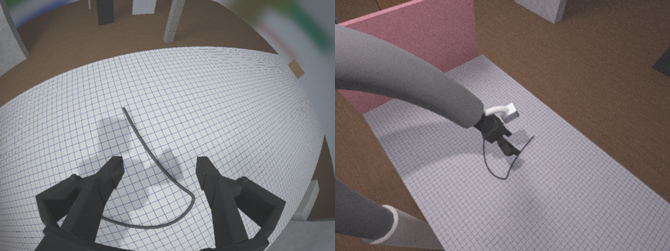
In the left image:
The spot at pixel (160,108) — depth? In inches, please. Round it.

9

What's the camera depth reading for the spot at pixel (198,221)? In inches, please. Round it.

7

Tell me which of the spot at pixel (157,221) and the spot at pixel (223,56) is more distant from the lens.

spot at pixel (223,56)

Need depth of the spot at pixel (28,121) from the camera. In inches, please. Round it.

7

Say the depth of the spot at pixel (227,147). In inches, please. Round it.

9

